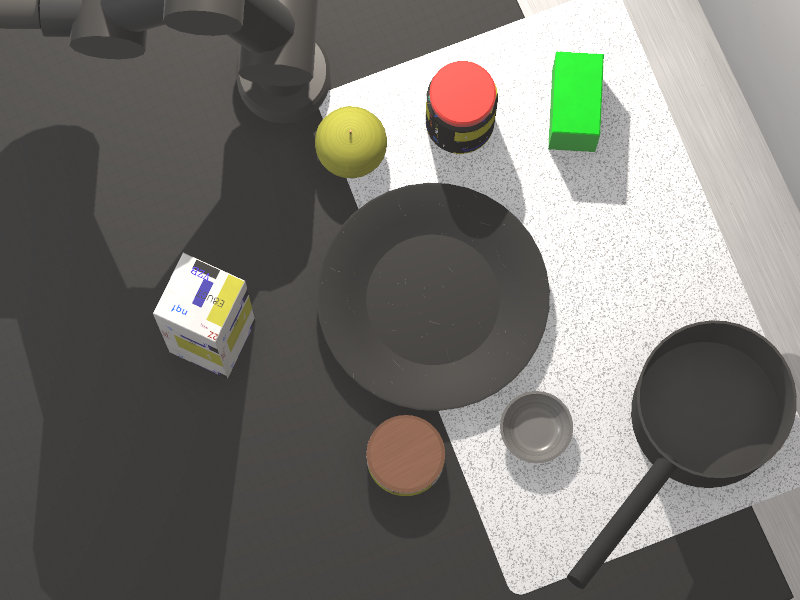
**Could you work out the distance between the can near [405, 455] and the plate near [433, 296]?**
about 19 centimetres

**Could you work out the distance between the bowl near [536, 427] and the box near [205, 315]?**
about 41 centimetres

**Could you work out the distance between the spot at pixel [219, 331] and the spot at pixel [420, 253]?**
about 32 centimetres

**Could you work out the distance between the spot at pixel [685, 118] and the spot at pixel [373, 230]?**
about 82 centimetres

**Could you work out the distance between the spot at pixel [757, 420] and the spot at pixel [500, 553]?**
about 32 centimetres

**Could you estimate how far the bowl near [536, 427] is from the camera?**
about 283 centimetres

